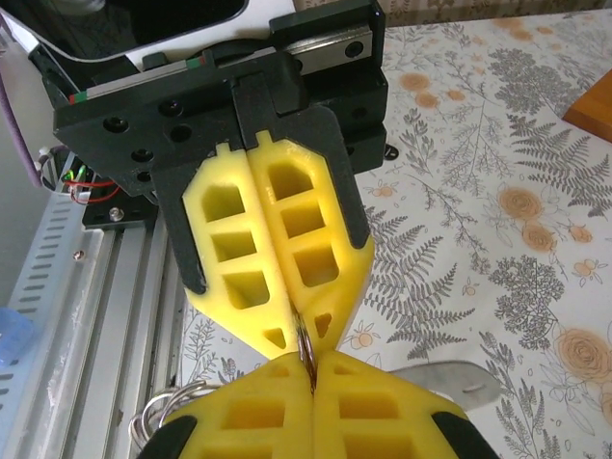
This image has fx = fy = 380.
(1) From where the camera sits, does the surface at 270,15 lie nearer than the flat silver key @ 449,380?
Solution: yes
(2) Which of the surface at 434,240 or the surface at 513,128 is the shorter distance from the camera?
Solution: the surface at 434,240
(3) How far are the flat silver key @ 449,380 and the surface at 269,54 from each other? Don't use digits.
Solution: ten inches
(4) What's the 3D distance the surface at 434,240 to the surface at 509,184? Don't use digits.
Solution: four inches
(5) please estimate depth for the surface at 269,54
Don't use digits.
Solution: four inches
(6) Which one's further back, the surface at 293,210 or the surface at 532,62?
Solution: the surface at 532,62
